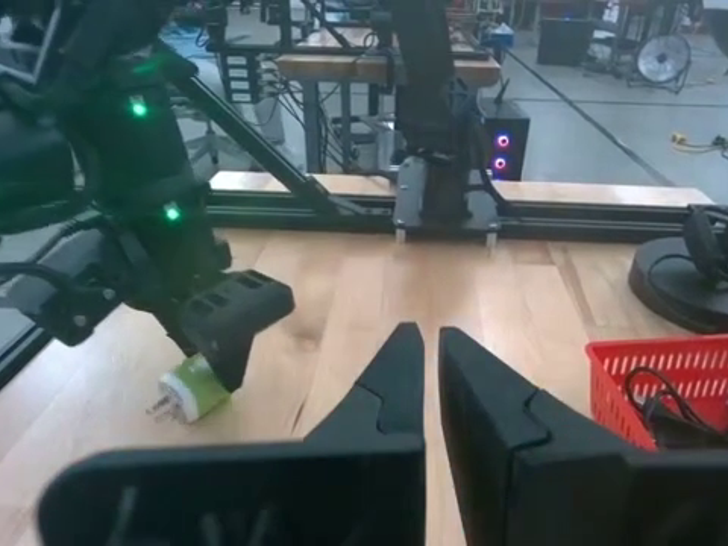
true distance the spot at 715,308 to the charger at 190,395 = 43.8 cm
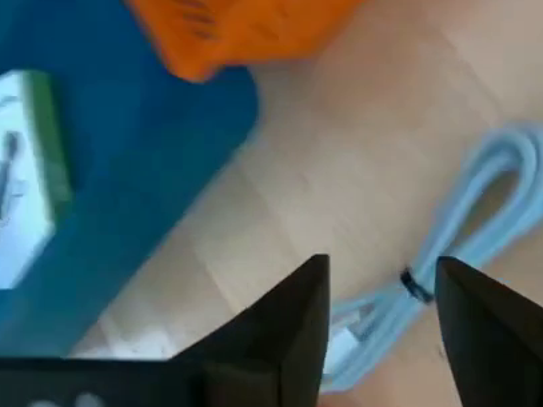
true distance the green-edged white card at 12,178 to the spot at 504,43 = 25.1 cm
